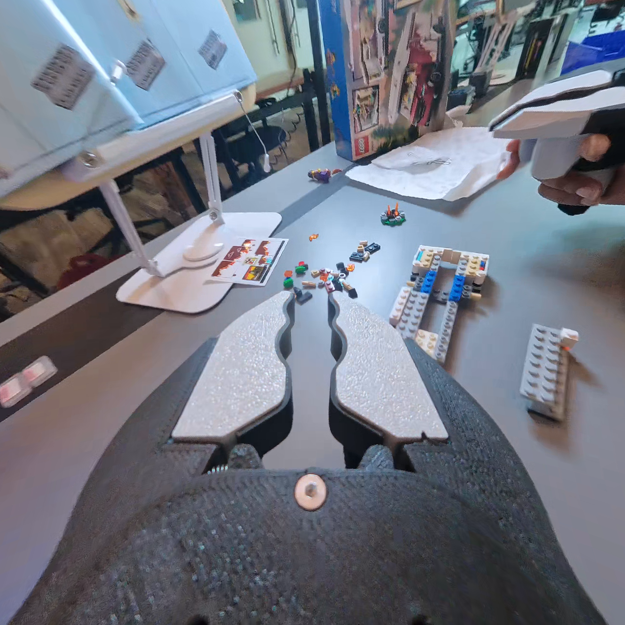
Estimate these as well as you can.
Question: Along the viewing direction, how far away is the spot at pixel x=216, y=145 in inches? Round it.
Answer: 55 inches

Question: the spot at pixel x=570, y=448 vs the spot at pixel x=455, y=298, which is further away
Answer: the spot at pixel x=455, y=298

Question: Of the spot at pixel x=37, y=451 and the spot at pixel x=198, y=178, is the latter farther from the camera?
Answer: yes

